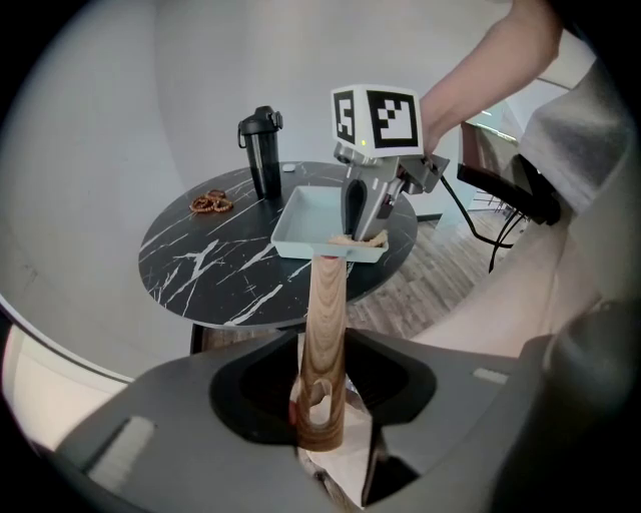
The depth of the black bottle near <264, 150> is 29.4 centimeters.
The camera depth at the pale blue square pan near <327, 217> is 30.1 centimeters.
The camera depth at the spot at pixel <201, 148> is 67.2 centimeters.
The spot at pixel <302, 187> sits 32.0 centimeters from the camera.
The spot at pixel <222, 305> and the spot at pixel <257, 274> differ in depth, and the closer of them is the spot at pixel <222, 305>.
Along the camera's viewing axis, the spot at pixel <430, 261> is 111.1 centimeters out.
Going straight from the pale blue square pan near <327, 217> to the black bottle near <264, 150> covers 21.5 centimeters.
